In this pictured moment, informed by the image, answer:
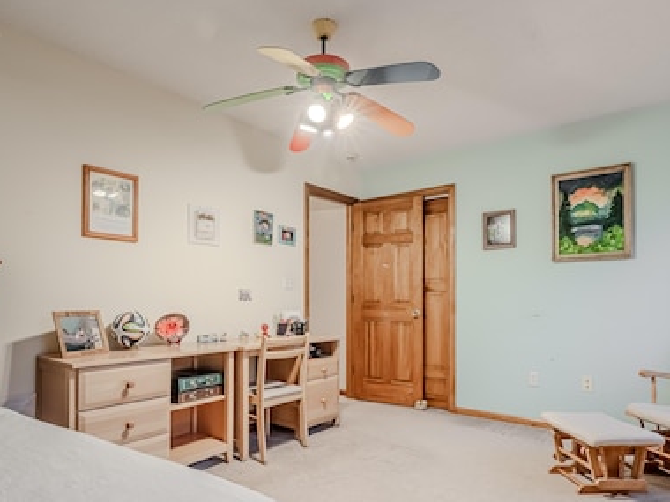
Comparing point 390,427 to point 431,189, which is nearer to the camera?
point 390,427

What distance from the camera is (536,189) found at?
4.11 m

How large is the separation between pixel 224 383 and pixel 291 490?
839 millimetres

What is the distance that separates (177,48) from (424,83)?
5.07 ft

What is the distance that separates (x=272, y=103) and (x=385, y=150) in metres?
1.42

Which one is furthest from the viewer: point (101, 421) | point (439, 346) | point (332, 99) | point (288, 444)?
point (439, 346)

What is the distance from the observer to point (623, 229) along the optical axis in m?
3.67

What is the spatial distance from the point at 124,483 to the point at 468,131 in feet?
12.6

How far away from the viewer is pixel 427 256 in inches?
191

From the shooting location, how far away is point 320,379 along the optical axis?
3.66 metres

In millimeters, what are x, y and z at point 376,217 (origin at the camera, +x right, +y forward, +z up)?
(433, 5096, 331)

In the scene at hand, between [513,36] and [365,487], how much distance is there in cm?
261

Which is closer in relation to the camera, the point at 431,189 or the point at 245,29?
the point at 245,29

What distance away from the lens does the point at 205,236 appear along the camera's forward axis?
11.5 ft

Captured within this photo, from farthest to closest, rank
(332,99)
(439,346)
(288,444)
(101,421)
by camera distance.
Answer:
(439,346) > (288,444) > (332,99) > (101,421)

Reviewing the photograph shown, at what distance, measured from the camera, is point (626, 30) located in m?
2.68

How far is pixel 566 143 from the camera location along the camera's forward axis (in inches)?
158

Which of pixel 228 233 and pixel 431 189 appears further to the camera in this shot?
pixel 431 189

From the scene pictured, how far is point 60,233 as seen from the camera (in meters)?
2.69

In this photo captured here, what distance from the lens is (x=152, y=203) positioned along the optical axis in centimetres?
317

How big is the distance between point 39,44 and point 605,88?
355 cm

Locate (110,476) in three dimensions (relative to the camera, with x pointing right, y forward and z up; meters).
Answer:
(-0.54, 1.04, -0.54)

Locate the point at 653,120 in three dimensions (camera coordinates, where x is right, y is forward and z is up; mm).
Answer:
(2336, 3647, 934)
